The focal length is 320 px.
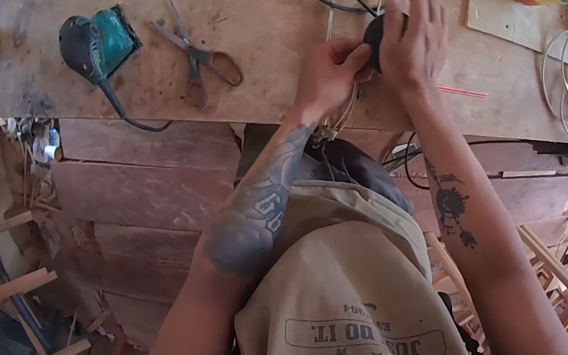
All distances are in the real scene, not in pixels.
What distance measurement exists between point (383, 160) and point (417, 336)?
1151mm

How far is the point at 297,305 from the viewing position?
272 millimetres

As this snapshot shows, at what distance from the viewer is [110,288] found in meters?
1.676

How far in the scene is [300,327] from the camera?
0.252 m

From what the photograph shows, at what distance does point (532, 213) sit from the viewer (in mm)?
1484

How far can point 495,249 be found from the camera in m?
0.296

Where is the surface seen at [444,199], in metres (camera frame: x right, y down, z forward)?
(0.193, 0.030, 0.349)

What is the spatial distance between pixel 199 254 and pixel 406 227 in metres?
0.341

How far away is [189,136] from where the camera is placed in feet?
4.239

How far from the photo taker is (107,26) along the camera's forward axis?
396 mm

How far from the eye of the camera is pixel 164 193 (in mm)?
1407

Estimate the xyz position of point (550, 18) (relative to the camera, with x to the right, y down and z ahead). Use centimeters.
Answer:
(56.1, -34.1, 43.1)

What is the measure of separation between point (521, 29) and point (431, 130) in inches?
15.31

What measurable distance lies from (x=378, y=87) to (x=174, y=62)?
35.8 centimetres

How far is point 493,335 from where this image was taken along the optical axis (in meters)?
0.263

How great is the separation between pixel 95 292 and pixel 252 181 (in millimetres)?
1929

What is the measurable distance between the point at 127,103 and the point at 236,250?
34.7 cm

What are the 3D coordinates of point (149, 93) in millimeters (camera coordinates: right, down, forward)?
(-244, -138, 511)
